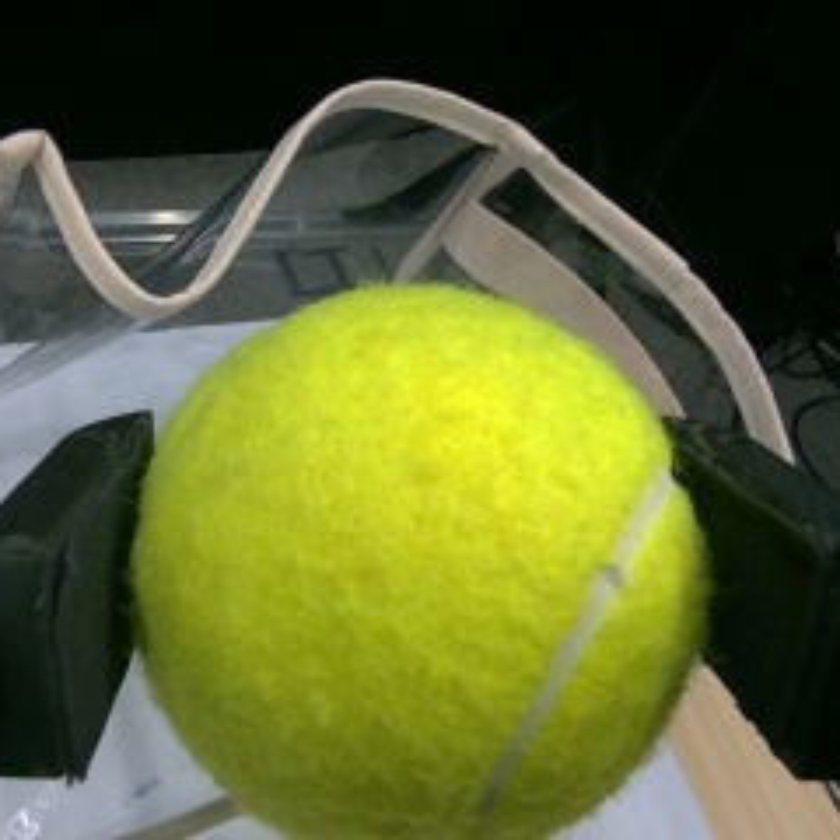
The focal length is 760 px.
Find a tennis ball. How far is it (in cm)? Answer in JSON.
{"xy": [418, 547], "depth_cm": 6.7}
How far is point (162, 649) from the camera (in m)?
0.079
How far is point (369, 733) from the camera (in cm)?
6.7
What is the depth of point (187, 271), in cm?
23.1
